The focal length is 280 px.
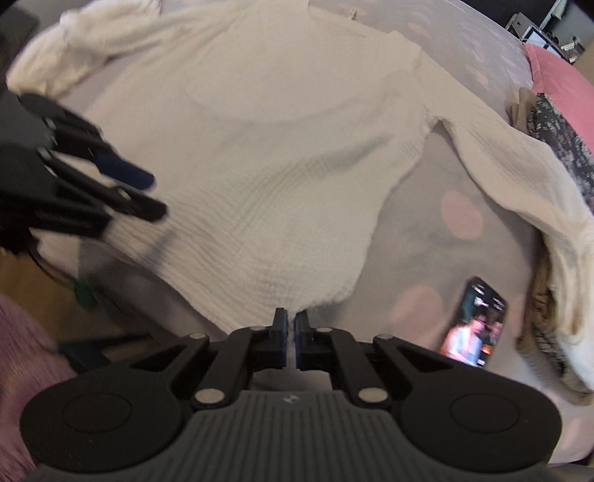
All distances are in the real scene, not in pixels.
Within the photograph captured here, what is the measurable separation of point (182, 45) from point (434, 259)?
1.647 ft

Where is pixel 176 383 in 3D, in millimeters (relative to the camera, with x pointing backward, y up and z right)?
(-60, -34, -29)

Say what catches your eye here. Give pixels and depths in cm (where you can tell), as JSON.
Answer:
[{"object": "cream crinkled cotton blouse", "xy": [267, 178]}, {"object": "bed", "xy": [426, 237], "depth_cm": 29.4}]

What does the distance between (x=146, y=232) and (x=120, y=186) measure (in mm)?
53

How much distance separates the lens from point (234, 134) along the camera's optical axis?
11.75 inches

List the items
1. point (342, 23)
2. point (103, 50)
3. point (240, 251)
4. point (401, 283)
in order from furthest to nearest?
1. point (342, 23)
2. point (103, 50)
3. point (401, 283)
4. point (240, 251)

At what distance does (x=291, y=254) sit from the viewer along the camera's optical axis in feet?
0.663

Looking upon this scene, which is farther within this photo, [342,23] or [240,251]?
[342,23]

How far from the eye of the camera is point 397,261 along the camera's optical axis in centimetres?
28.1

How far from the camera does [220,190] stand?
21.5cm

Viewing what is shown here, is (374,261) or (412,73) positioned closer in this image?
(374,261)

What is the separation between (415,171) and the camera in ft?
1.045

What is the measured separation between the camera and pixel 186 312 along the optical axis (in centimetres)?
23.9

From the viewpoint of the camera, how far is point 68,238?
0.245 m

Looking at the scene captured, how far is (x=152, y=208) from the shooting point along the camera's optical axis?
183 millimetres

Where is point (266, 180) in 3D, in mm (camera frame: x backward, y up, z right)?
(-233, 60, -22)

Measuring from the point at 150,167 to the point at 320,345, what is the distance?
0.916ft

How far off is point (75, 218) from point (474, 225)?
40.3cm
